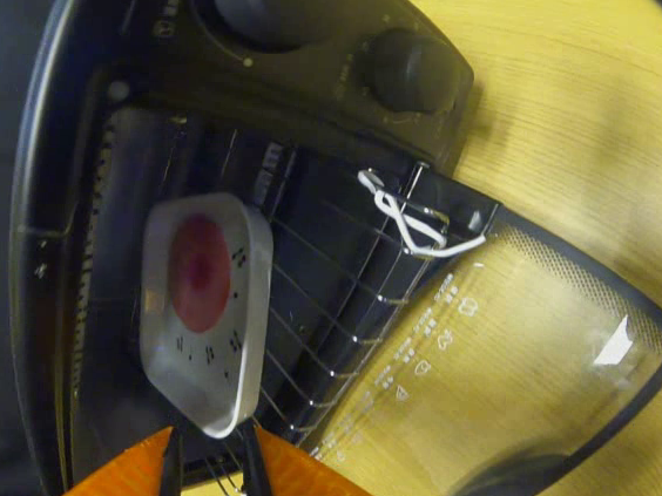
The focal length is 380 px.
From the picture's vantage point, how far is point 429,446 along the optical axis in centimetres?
18.8

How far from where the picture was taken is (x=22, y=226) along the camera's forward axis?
71 millimetres

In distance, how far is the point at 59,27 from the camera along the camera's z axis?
5.5 centimetres

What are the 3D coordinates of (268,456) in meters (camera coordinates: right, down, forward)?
(-0.016, 0.081, 0.109)

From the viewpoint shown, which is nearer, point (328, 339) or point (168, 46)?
point (168, 46)

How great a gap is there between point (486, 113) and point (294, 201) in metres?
0.138

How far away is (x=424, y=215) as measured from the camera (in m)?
0.154

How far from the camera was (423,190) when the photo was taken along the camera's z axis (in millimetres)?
177

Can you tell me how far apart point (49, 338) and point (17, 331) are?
0.011 meters

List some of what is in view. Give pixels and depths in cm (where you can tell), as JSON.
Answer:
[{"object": "wire rack", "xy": [323, 318]}, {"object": "wooden table", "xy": [628, 140]}, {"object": "white cord", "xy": [410, 221]}, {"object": "small white square plate", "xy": [205, 318], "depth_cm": 21.6}]

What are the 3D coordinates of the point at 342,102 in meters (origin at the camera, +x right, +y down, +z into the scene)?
(0.007, -0.058, 0.125)

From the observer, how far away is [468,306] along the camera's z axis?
0.196 m

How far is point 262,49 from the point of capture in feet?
0.311

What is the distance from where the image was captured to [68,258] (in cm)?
8.3

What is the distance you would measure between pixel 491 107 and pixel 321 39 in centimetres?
14.1

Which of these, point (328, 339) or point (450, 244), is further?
point (328, 339)

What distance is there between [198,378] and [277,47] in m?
0.211

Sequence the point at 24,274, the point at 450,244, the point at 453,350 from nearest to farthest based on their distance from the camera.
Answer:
the point at 24,274 < the point at 450,244 < the point at 453,350
